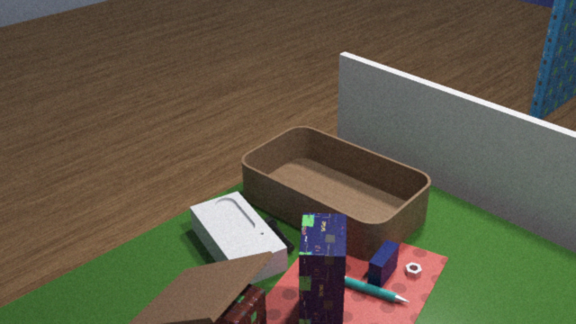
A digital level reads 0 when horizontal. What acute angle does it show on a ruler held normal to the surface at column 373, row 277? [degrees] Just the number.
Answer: 0
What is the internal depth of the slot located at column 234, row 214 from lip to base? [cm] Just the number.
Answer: 0.6
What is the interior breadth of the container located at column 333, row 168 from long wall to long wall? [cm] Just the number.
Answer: 20.8
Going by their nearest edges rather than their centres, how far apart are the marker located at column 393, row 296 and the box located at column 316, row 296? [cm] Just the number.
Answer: 1.9
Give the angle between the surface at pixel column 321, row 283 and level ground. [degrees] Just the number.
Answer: 90
